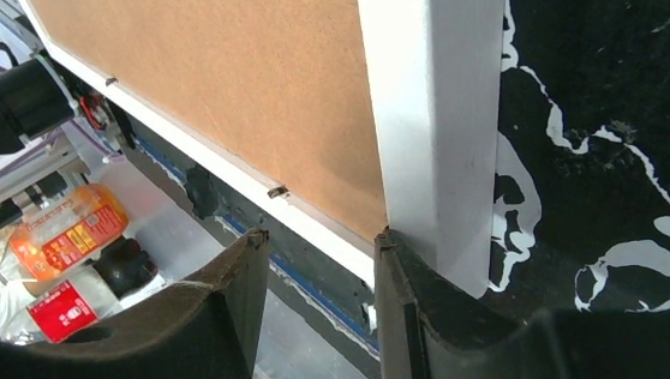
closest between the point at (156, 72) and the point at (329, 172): the point at (329, 172)
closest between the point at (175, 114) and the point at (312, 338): the point at (175, 114)
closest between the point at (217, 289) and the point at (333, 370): the point at (217, 289)
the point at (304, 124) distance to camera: 16.1 cm
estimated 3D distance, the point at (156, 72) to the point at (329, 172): 11.2 cm
